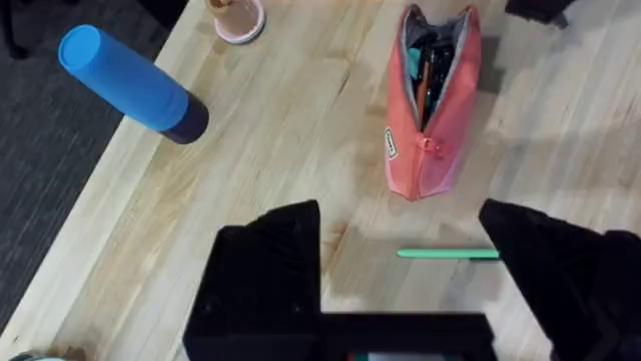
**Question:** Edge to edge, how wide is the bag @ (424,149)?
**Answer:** 0.10 metres

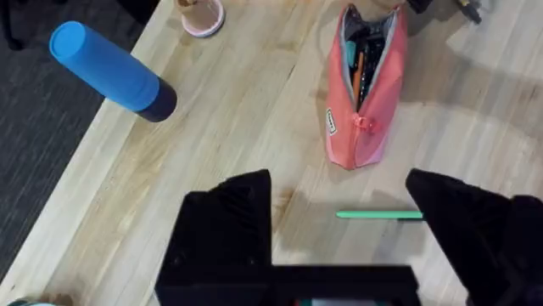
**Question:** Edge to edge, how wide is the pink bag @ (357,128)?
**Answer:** 0.09 metres

